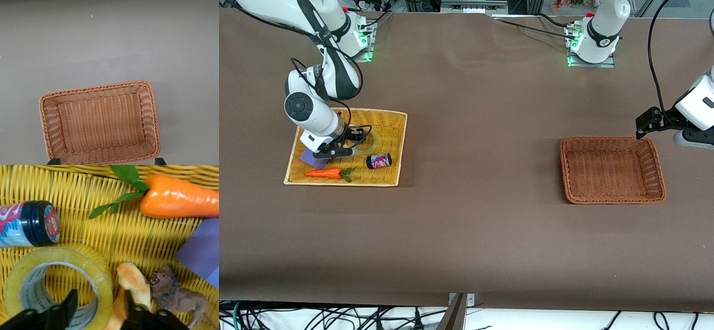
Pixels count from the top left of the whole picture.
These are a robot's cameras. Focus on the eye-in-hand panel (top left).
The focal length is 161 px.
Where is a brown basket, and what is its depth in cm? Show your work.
Pixel: (100, 87)
Endpoints: (43, 133), (157, 118)
Span in pixels = sqrt((157 - 43)^2 + (133 - 118)^2) = 115 px
Real span: about 33.9 cm
Distance from the camera = focal length * real span / span in pixels = 161 * 33.9 / 115 = 47.5 cm
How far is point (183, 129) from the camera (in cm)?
54.2
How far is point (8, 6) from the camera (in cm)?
51.0
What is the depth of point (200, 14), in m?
0.519
